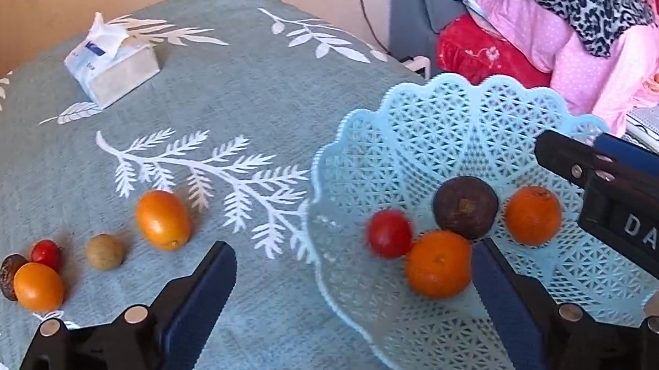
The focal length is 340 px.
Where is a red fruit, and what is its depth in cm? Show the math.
Location: (388, 233)
Edges: (389, 209), (389, 259)
Size in pixels = 259 - 209 = 50 px
Real size ≈ 2.9 cm
Depth = focal length * real size / size in pixels = 340 * 2.9 / 50 = 19.7 cm
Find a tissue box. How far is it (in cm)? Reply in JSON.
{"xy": [111, 66], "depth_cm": 30.0}
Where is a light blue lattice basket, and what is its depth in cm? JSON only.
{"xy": [473, 130], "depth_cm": 24.9}
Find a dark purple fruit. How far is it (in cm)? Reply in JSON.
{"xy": [466, 207], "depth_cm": 19.6}
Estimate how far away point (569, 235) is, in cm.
19.6
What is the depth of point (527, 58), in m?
1.14
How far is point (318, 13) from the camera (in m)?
1.38
